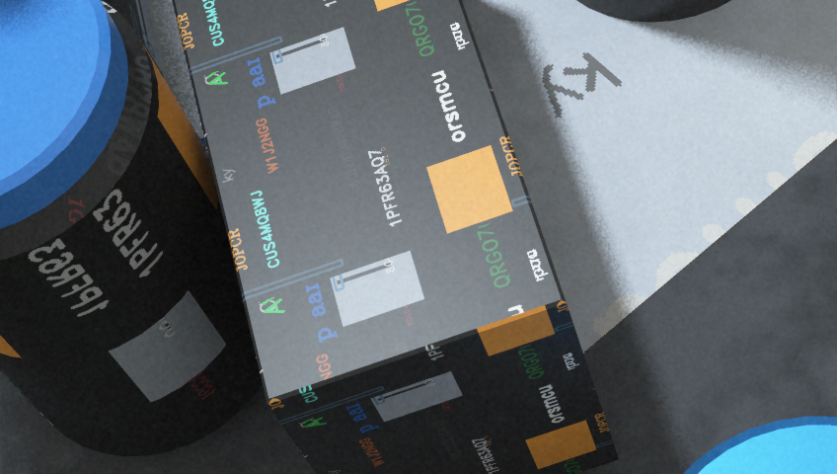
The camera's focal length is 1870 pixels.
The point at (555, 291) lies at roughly 41.0 cm from the camera.
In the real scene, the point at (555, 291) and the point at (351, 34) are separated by 9.0 cm, point to point.
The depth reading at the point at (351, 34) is 45.8 cm.
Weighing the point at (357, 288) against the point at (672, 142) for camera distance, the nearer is the point at (357, 288).
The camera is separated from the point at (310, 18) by 46.3 cm.
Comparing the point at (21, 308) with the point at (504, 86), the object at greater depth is the point at (504, 86).
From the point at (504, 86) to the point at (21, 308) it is 17.6 cm.
